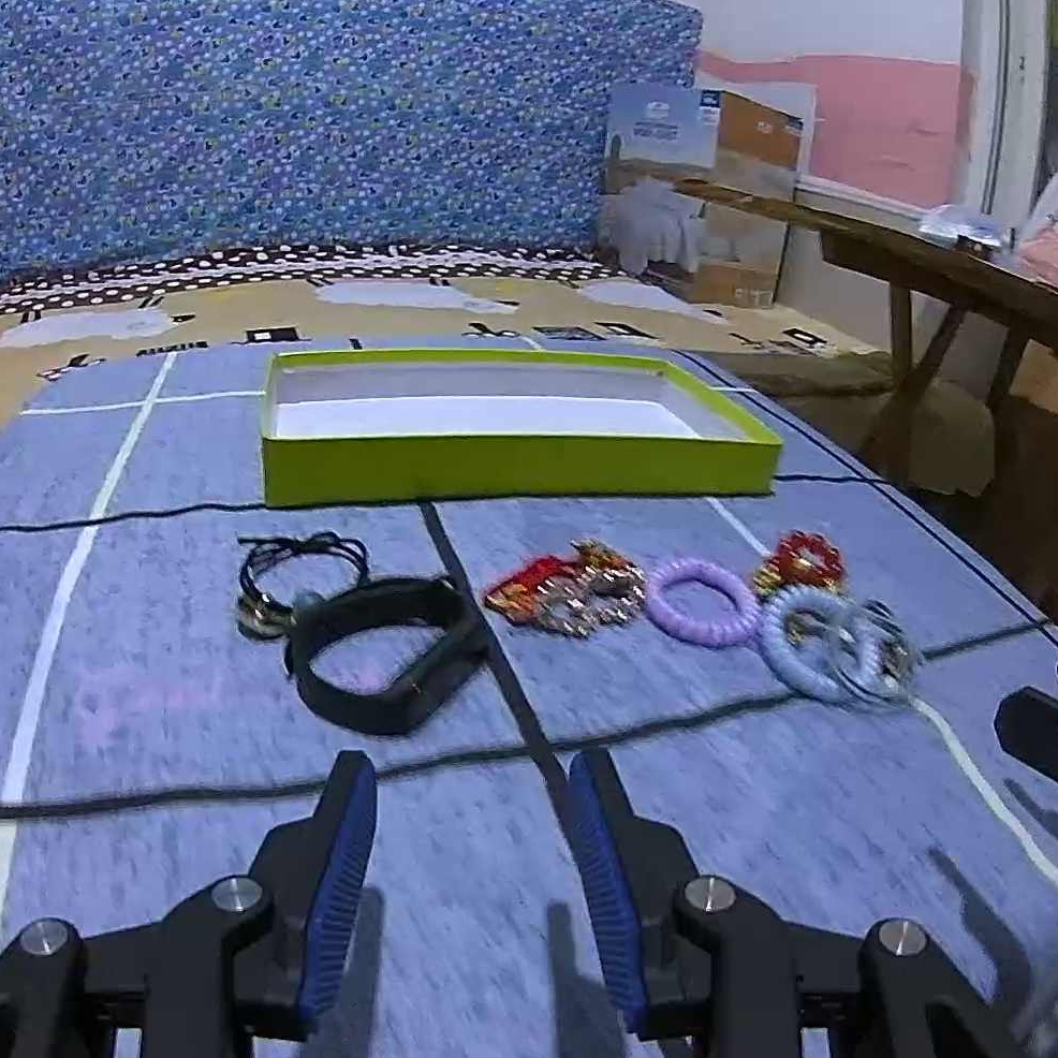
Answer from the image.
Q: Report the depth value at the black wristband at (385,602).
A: 22.6 cm
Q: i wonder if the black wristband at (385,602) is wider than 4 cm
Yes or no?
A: Yes
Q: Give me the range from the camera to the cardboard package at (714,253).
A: 126.3 cm
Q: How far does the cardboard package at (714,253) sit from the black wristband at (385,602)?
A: 141.4 cm
